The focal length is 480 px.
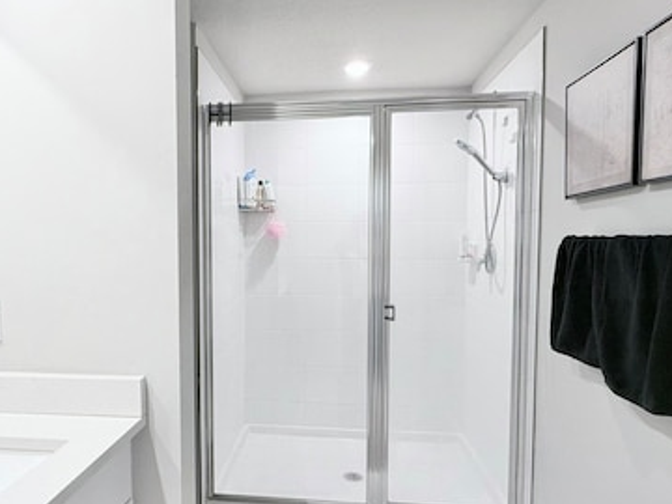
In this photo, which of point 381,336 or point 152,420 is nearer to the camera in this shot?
point 152,420

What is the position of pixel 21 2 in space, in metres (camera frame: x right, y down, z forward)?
(-0.89, -0.70, 1.29)

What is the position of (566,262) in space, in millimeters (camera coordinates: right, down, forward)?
(836, 44, 1925)

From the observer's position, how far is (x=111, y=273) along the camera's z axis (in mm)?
1290

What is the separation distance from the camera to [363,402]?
278 cm

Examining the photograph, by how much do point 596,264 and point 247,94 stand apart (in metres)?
2.50

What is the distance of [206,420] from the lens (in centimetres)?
241

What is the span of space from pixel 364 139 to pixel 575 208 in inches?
41.2

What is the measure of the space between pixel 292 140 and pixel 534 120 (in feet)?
4.00

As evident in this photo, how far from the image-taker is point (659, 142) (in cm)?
147

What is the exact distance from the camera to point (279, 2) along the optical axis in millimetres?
2183

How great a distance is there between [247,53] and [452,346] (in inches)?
80.9

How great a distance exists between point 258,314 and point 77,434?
6.23ft

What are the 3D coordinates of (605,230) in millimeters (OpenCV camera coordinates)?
(907, -68, 1801)

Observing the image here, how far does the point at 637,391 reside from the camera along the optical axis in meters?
1.40

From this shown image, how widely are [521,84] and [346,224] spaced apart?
3.67ft

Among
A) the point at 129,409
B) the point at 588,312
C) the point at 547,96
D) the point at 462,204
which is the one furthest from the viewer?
the point at 462,204

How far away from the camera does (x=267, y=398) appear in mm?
3063

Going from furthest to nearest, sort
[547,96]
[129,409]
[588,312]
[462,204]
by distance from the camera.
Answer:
[462,204], [547,96], [588,312], [129,409]

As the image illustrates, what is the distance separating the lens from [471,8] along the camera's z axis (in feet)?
7.67

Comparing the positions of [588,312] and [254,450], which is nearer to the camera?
[588,312]

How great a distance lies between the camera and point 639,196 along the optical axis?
1608mm

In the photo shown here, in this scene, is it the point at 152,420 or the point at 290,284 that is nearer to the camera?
the point at 152,420
